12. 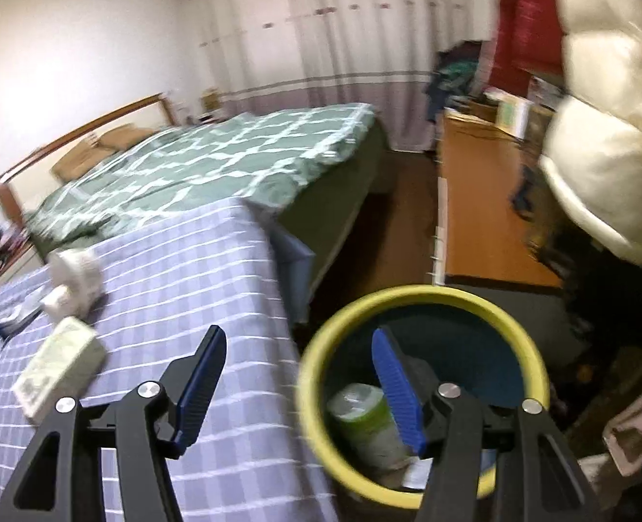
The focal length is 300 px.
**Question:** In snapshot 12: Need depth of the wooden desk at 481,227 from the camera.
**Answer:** about 61.2 centimetres

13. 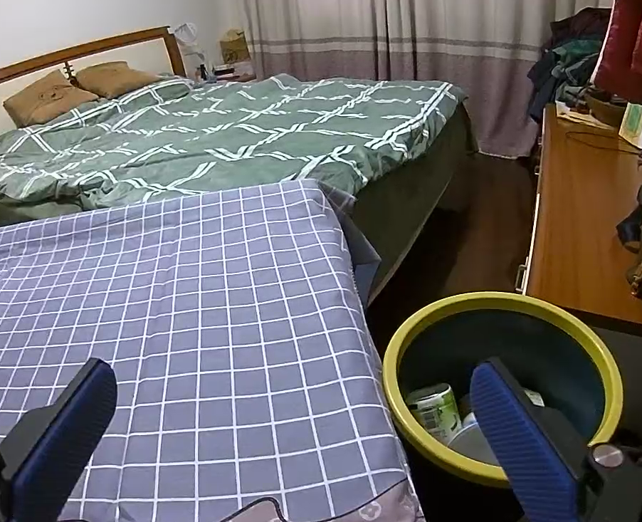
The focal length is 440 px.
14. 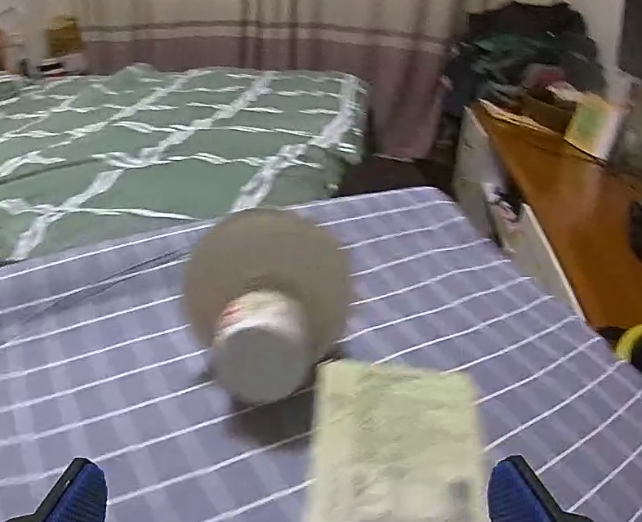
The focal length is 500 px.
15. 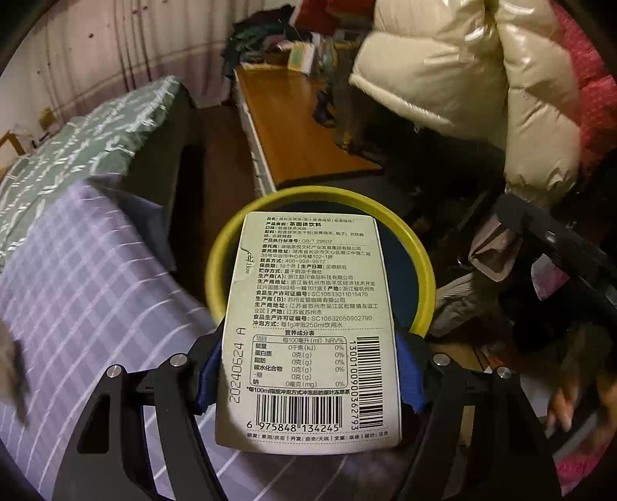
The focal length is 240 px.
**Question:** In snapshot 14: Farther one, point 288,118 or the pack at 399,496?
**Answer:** point 288,118

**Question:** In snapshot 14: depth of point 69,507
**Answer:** about 8.0 centimetres

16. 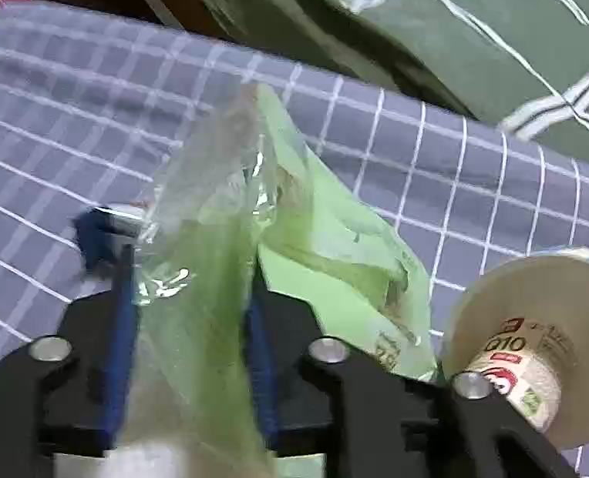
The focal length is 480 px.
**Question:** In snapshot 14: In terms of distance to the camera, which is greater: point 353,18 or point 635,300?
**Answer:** point 353,18

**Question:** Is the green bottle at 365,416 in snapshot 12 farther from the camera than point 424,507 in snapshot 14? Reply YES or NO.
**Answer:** YES

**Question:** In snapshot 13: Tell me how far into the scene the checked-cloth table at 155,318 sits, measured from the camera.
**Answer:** about 38.7 centimetres

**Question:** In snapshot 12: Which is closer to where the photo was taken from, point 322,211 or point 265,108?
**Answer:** point 322,211

